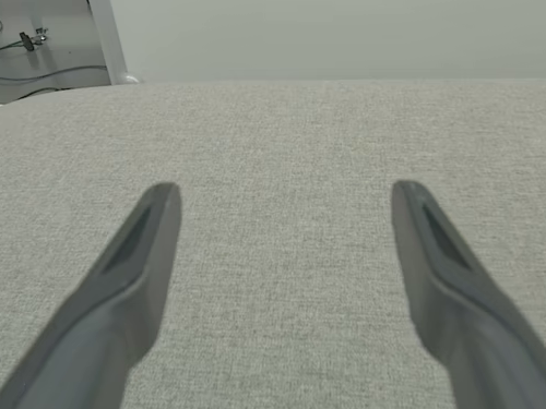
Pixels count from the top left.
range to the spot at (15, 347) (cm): 23
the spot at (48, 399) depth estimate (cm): 6
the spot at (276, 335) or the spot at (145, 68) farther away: spot at (145, 68)
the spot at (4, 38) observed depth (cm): 155
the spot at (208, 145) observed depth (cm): 34
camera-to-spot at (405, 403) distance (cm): 20
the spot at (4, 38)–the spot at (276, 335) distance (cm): 165
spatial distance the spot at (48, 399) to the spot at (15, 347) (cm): 19
